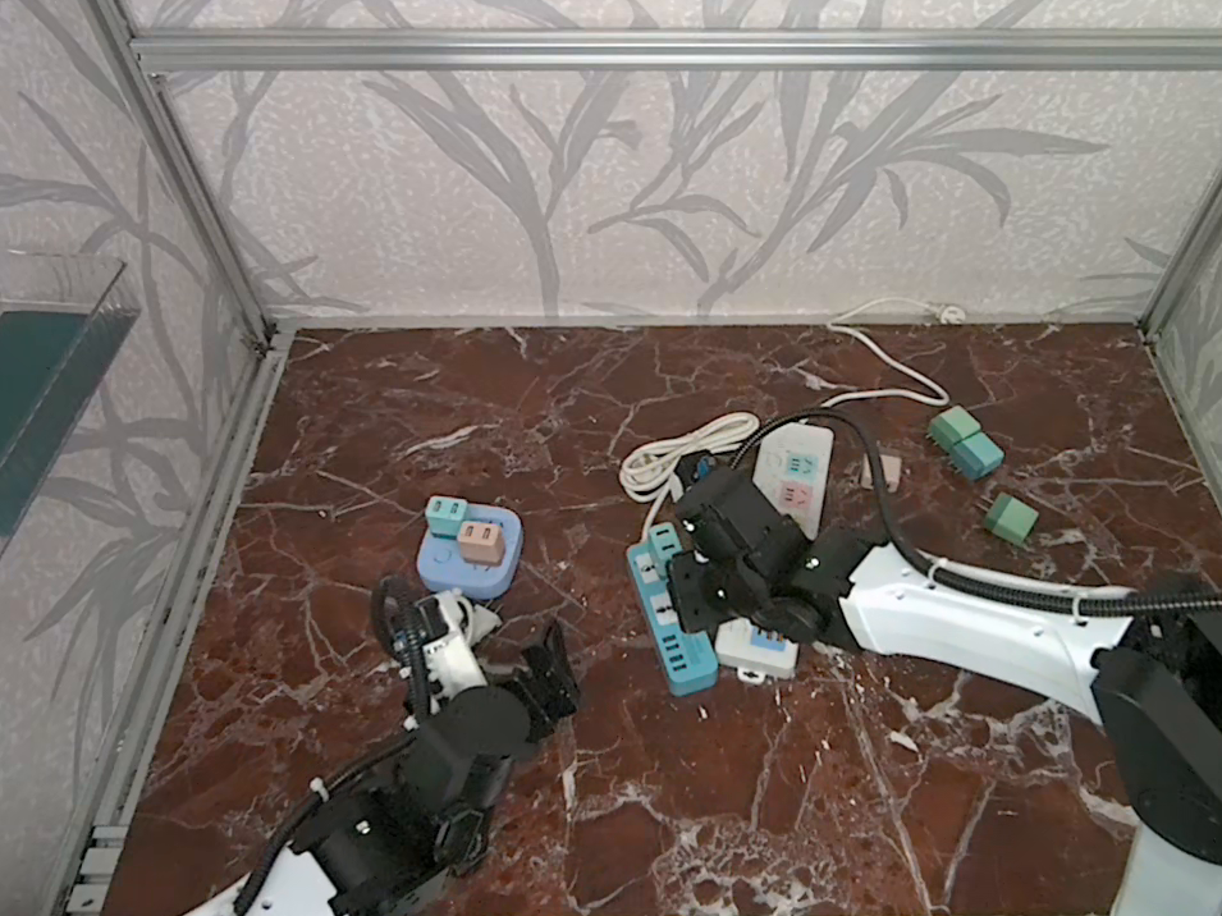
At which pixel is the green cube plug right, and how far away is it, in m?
(1010, 518), 1.034 m
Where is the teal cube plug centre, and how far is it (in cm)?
(445, 516), 97.2 cm
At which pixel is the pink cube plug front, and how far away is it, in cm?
(481, 544), 95.1 cm
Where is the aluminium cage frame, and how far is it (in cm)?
(146, 54), 96.4 cm
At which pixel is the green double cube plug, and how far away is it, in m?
(968, 445), 1.090 m
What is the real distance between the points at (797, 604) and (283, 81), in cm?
79.3
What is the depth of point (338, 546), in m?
1.035
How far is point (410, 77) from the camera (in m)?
1.019
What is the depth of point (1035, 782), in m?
0.873
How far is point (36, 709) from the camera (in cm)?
85.8
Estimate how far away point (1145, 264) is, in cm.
122.9
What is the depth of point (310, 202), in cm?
114.3
